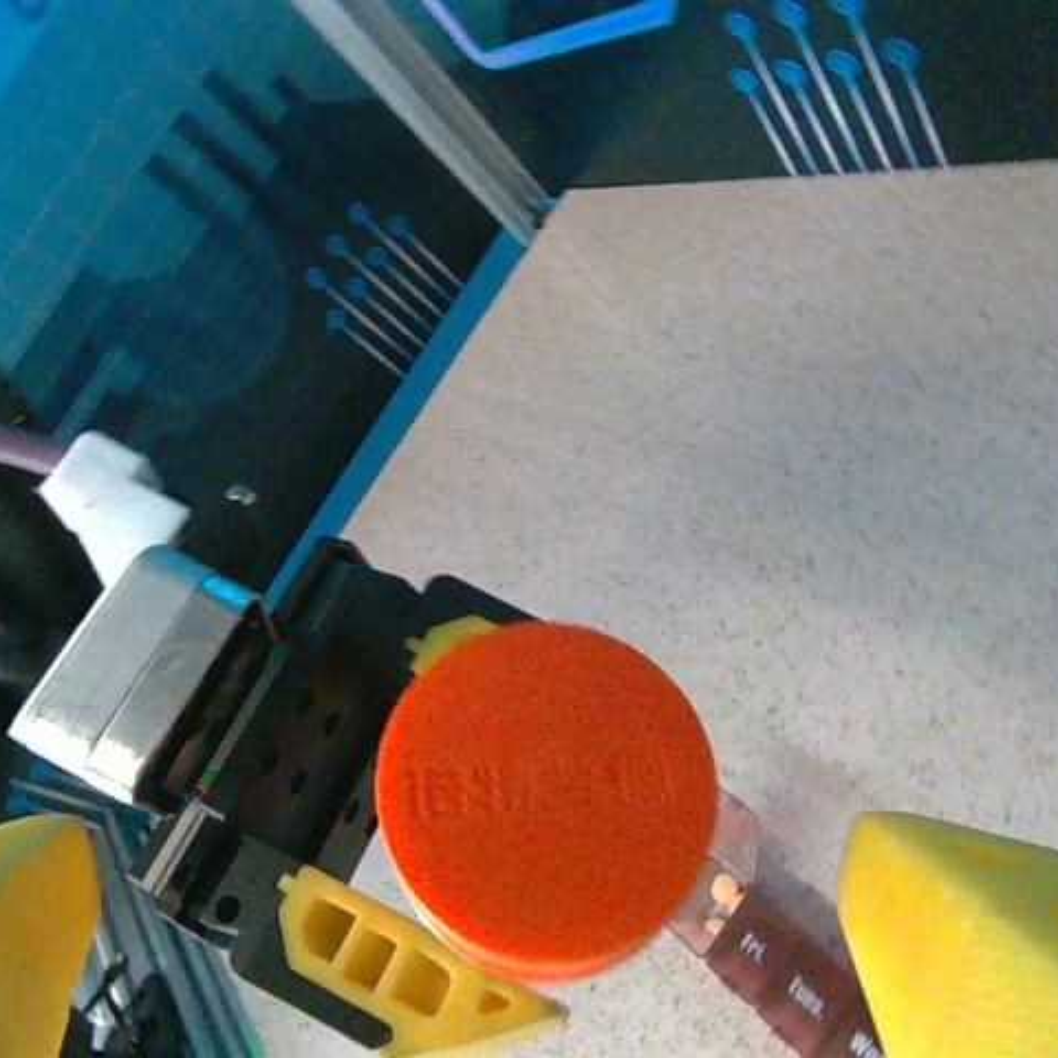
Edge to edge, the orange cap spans 4.9 centimetres.
